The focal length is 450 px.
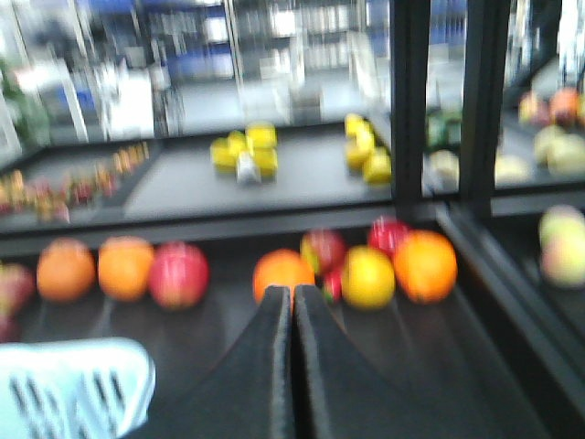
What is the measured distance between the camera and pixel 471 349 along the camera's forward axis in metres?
0.60

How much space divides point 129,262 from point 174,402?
265mm

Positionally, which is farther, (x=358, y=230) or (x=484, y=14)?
(x=358, y=230)

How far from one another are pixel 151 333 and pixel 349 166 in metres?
0.76

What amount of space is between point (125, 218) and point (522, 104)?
1304mm

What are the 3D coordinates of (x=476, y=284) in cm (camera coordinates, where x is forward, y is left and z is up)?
(65.5, -26.5, -11.8)

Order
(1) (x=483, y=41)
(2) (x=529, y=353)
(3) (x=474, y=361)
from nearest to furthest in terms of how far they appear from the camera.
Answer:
1. (2) (x=529, y=353)
2. (3) (x=474, y=361)
3. (1) (x=483, y=41)

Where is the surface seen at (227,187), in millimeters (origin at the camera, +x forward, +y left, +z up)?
(1235, 178, 43)

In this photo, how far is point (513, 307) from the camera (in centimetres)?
57.0

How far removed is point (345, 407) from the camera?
0.215 ft

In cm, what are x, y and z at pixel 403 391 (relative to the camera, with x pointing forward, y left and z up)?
(54.6, -13.3, -22.7)

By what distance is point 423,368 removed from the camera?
57.8cm

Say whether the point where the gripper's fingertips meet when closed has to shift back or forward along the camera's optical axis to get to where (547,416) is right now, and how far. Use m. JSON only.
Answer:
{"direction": "forward", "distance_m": 0.362}

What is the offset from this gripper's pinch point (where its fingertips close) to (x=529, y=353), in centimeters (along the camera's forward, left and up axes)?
(39.5, -26.7, -14.0)

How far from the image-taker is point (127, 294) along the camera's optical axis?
0.75 meters

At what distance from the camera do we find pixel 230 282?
80.4 centimetres

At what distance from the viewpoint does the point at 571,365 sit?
479 millimetres

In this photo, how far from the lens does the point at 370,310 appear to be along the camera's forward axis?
69.0 cm

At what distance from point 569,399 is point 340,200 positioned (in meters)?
0.55

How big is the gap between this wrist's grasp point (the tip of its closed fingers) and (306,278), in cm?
55.8

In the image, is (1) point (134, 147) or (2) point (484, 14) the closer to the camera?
(2) point (484, 14)

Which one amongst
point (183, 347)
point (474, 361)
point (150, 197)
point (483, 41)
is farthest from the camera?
point (150, 197)

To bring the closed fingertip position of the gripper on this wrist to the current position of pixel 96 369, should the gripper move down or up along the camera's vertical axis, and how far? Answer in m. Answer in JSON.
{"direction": "down", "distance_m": 0.130}

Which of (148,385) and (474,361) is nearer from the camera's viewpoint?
(148,385)

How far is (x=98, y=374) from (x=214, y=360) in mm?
213

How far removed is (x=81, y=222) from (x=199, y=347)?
44.9 cm

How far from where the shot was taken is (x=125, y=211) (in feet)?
3.72
